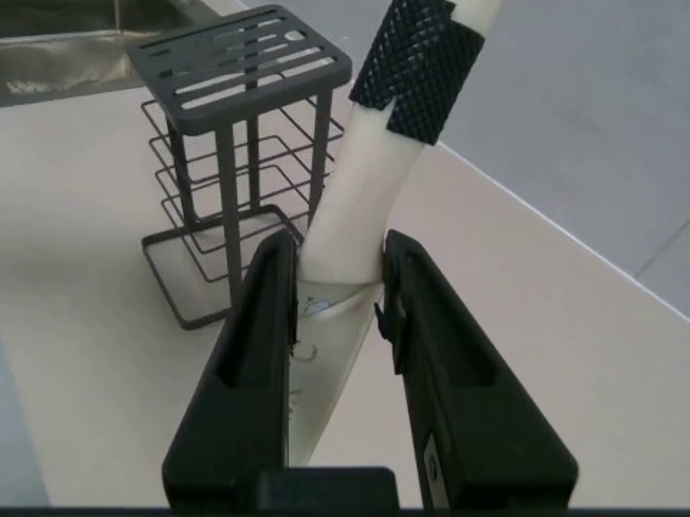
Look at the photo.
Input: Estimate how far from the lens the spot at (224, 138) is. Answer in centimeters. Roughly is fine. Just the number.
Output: 27
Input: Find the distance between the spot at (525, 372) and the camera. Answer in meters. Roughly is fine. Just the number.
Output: 0.40
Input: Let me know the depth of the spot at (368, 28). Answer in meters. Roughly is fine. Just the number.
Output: 0.73
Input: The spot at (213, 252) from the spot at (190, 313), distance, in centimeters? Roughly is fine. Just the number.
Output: 7
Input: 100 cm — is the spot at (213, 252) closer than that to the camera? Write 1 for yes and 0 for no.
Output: 1
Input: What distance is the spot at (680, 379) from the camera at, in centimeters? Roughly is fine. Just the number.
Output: 43
